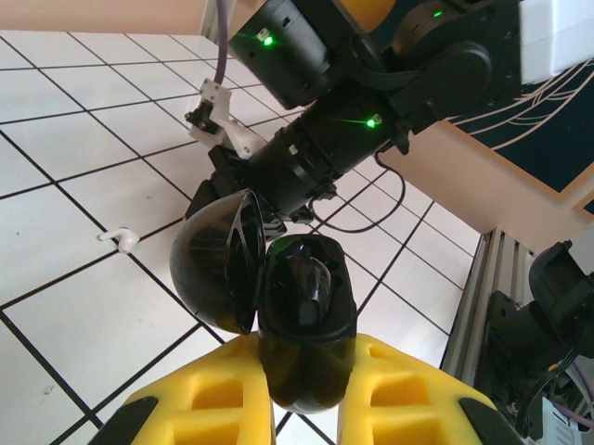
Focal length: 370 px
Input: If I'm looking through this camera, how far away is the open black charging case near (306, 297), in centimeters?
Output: 6.8
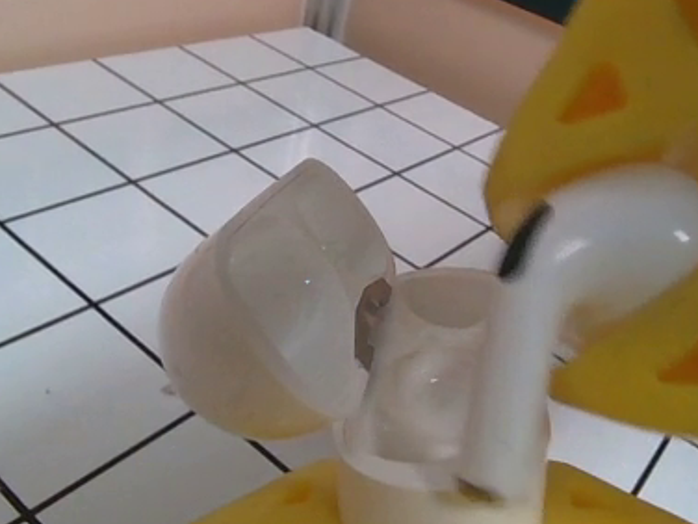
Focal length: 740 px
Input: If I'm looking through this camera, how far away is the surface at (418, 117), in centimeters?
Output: 75.7
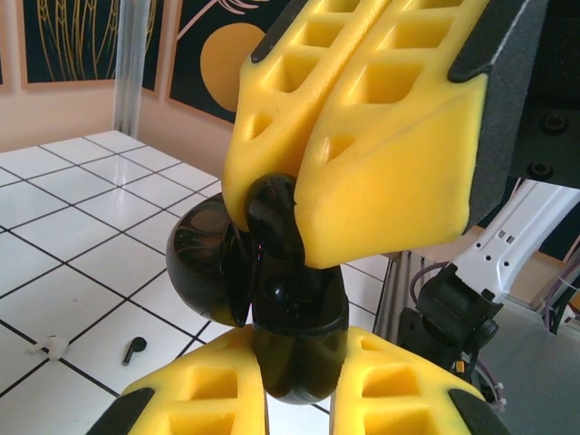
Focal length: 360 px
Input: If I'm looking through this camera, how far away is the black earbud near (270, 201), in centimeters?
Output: 6.1
